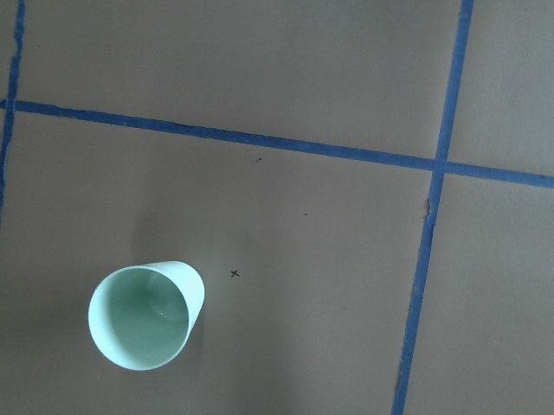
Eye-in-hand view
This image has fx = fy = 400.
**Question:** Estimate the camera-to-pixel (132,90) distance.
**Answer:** 14 inches.

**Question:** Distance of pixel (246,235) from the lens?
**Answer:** 14 inches.

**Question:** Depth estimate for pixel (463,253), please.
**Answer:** 14 inches.

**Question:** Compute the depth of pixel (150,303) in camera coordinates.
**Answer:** 14 inches.

